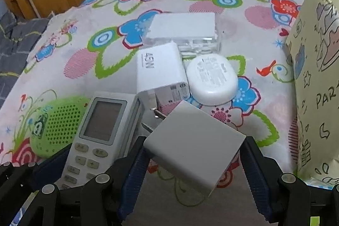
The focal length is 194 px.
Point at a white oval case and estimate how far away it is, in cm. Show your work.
Pixel: (212, 77)
Opposite edges: (189, 84), (236, 74)
Size in pixels = √((236 − 189)² + (84 − 74)²) = 48 px
True size ≈ 4.4 cm
Distance = focal length × true size / size in pixels = 194 × 4.4 / 48 = 17.8 cm
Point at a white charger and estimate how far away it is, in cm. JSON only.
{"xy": [162, 73], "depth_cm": 17.1}
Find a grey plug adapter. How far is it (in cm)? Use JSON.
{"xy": [195, 147], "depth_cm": 10.1}
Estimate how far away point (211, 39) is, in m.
0.197
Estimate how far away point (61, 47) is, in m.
0.261
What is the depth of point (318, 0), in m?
0.117
